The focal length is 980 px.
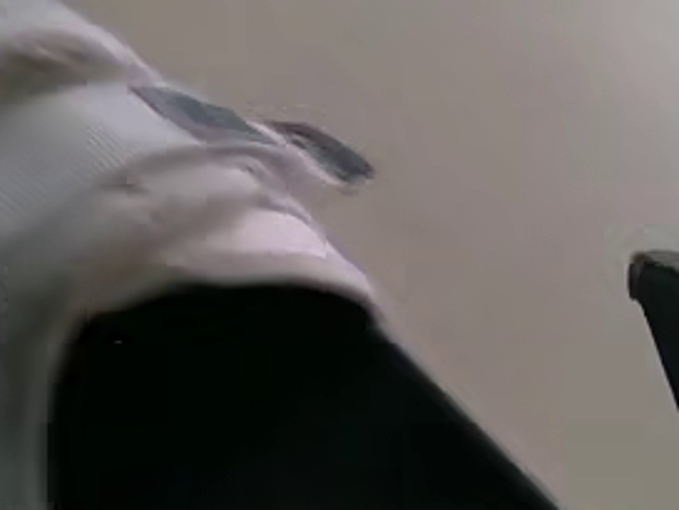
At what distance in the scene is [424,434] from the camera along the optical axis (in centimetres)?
13.0

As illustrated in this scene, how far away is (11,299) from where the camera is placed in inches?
4.19

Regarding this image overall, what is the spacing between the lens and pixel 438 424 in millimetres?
131

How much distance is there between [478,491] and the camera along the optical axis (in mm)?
126

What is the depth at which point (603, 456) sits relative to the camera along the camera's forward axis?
0.142 metres

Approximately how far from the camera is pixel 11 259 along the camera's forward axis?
0.107 metres

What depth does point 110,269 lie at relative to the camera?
10.9 cm
